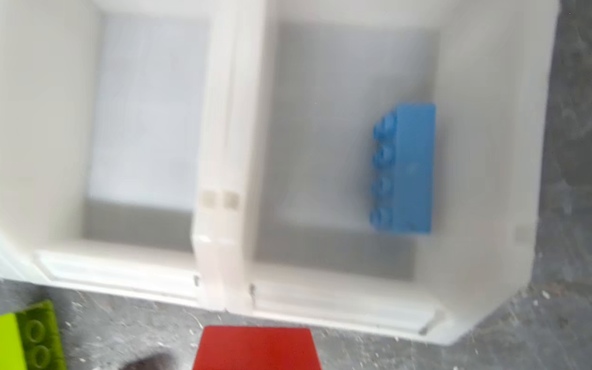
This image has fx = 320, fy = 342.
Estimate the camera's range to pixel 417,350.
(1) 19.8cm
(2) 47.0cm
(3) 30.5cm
1
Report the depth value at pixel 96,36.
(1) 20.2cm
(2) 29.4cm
1
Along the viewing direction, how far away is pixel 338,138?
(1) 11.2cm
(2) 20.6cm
2
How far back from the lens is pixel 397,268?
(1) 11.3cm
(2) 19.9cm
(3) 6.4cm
2
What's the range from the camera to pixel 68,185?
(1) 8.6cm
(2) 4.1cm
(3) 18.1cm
3
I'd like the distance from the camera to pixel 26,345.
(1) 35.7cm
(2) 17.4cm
2
